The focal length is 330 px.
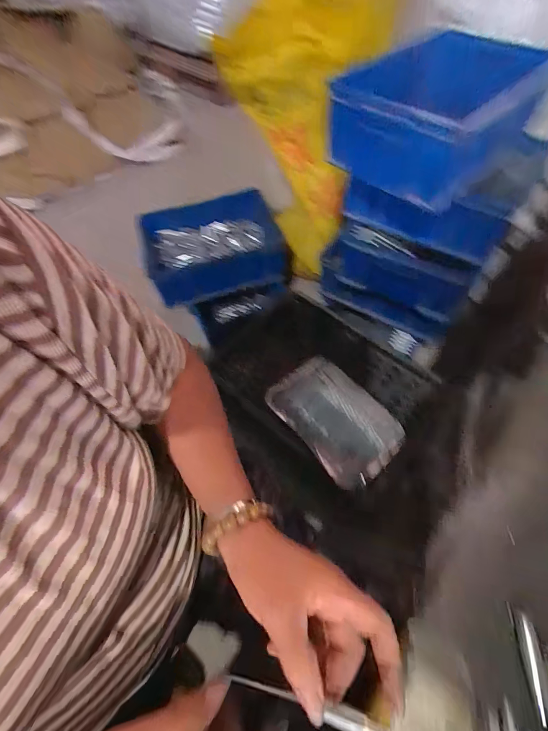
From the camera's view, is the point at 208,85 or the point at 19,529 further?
the point at 208,85

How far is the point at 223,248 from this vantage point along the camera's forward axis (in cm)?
113.5

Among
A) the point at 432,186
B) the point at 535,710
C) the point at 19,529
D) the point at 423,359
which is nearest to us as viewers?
the point at 19,529

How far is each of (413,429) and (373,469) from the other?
0.159 metres

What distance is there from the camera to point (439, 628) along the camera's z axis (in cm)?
25.5

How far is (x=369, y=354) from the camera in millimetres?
804

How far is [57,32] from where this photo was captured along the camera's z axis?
178.1 centimetres

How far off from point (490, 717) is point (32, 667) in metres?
0.319

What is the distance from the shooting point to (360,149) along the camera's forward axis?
57.1 cm

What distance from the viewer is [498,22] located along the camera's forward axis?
796 millimetres

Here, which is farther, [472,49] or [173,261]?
[173,261]

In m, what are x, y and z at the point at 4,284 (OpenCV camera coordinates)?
(-0.142, -0.043, 0.172)

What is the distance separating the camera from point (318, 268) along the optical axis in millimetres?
1057

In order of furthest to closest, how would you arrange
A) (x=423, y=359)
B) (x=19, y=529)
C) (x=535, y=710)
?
(x=423, y=359) > (x=535, y=710) > (x=19, y=529)

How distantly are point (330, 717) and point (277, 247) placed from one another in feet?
3.707

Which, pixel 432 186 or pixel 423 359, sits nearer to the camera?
pixel 432 186

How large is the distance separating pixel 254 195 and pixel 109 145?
1.222 metres

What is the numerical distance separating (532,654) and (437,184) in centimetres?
62.0

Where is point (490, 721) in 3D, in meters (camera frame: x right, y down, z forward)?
(0.152, 0.250, 0.228)

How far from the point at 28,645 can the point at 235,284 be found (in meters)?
0.908

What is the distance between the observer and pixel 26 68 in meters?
1.878

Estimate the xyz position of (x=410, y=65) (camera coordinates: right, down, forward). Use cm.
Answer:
(24.0, -52.9, 57.4)

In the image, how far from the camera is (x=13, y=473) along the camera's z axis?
0.644ft
